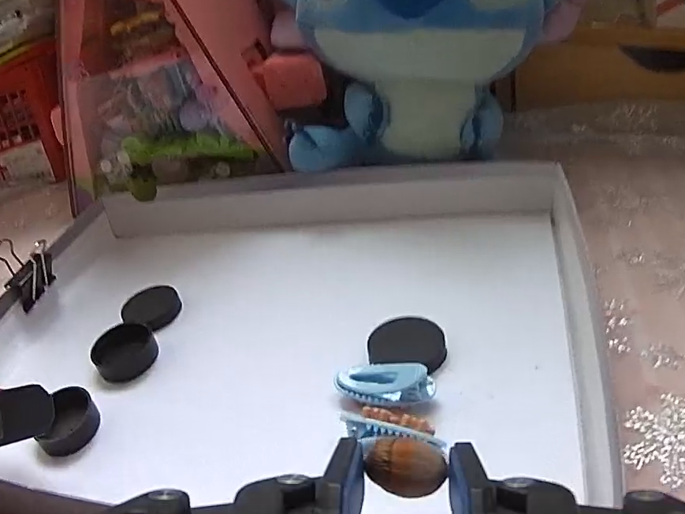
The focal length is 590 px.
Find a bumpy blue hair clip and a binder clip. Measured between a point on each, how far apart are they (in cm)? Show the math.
Bumpy blue hair clip: at (392, 381), depth ≈ 22.6 cm
Binder clip: at (32, 278), depth ≈ 29.4 cm
Gap across the image ≈ 21.7 cm
Depth gap = 29.4 − 22.6 = 6.8 cm
Straight-line distance = √(gap across the image² + depth gap²) = √(21.7² + 6.8²) = 22.7 cm
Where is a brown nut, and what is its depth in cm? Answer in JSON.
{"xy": [404, 467], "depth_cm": 13.5}
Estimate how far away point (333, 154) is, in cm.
33.2
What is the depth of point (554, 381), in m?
0.230
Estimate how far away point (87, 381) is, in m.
0.259
